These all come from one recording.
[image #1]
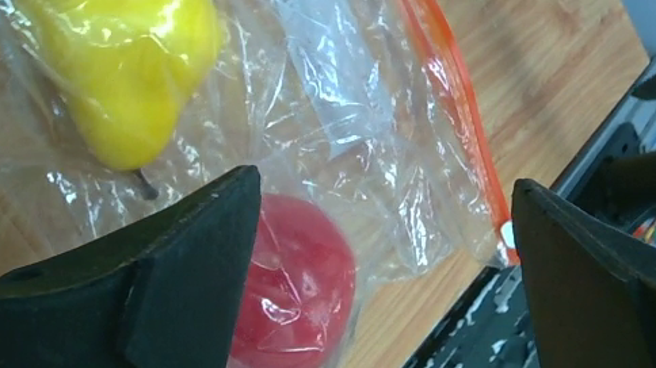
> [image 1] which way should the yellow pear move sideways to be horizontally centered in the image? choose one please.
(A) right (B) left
(A) right
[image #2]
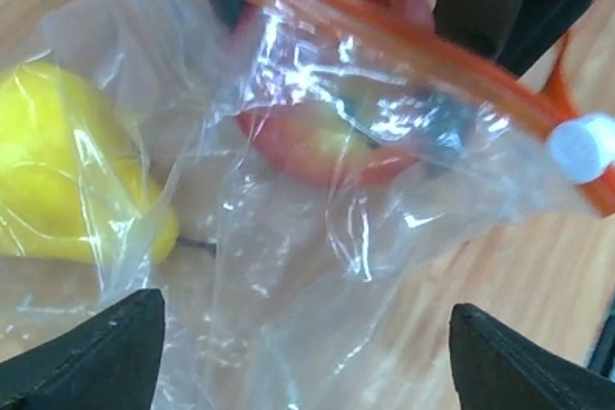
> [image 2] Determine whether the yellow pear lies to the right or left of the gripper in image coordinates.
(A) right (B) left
(B) left
